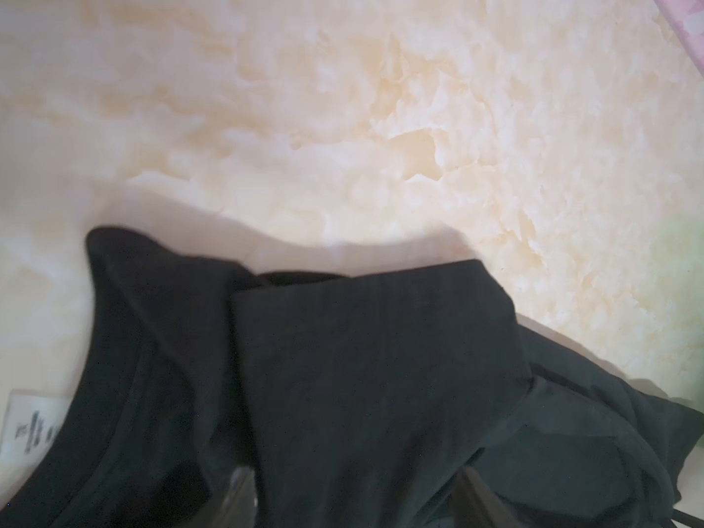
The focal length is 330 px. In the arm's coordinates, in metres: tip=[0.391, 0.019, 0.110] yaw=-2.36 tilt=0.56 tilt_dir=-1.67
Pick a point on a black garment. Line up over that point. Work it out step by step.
Black garment: at (377, 360)
Spot straight below the gripper: (277, 384)
Error right in the picture ≈ 0.058 m
Error up in the picture ≈ 0.004 m
Picture right, in the arm's axes = (cos(yaw), sin(yaw)) = (cos(-2.36), sin(-2.36)) = (-0.710, -0.704)
Picture up, in the arm's axes = (-sin(yaw), cos(yaw)) = (0.704, -0.710)
Move = error right * picture right + error up * picture up = 0.058 * (-0.710, -0.704) + 0.004 * (0.704, -0.710) = (-0.038, -0.044) m
Goal = tip + move = (0.391, 0.019) + (-0.038, -0.044) = (0.353, -0.025) m
Distance to move = sqrt((-0.038)^2 + (-0.044)^2) = 0.058 m
Lined up already (within 0.02 m)? 0.058 >= 0.02, so no
